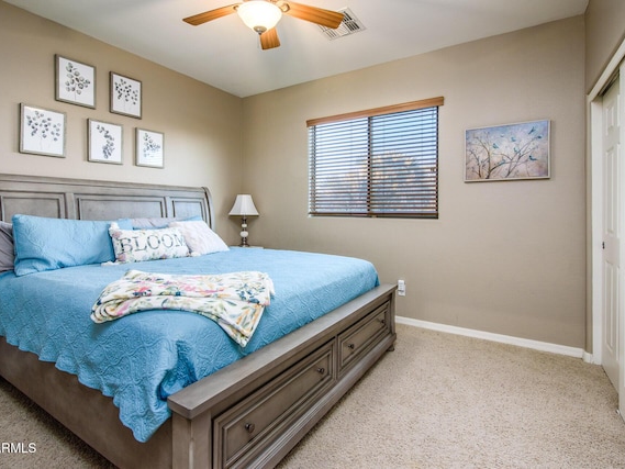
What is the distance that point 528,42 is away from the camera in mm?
2891

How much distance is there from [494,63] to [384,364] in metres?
2.69

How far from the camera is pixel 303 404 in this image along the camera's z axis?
5.62 ft

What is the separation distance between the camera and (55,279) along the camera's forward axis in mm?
1941

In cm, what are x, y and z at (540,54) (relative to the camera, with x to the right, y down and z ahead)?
(185, -146, 285)

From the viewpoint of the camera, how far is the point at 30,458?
1580 millimetres

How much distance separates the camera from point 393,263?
3.60m

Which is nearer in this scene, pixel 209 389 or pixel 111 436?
pixel 209 389

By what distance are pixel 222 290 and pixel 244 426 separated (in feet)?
1.81

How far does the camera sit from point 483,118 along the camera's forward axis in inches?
122

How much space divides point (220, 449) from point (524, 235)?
2.82m

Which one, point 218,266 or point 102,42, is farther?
point 102,42

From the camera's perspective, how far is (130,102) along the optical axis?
3.34m

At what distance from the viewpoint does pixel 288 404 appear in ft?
5.32

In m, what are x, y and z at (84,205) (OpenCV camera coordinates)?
(-1.92, -0.24, 2.92)

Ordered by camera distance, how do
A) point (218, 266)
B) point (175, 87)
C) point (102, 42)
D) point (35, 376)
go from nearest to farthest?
point (35, 376) → point (218, 266) → point (102, 42) → point (175, 87)

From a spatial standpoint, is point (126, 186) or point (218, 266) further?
point (126, 186)

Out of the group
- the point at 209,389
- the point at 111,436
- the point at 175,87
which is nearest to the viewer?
the point at 209,389

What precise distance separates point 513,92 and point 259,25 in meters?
2.18

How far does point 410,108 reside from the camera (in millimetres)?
3447

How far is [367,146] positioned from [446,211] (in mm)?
1090

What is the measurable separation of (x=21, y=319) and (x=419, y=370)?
248cm

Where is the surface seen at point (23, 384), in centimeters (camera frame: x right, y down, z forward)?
(-163, 85, 196)
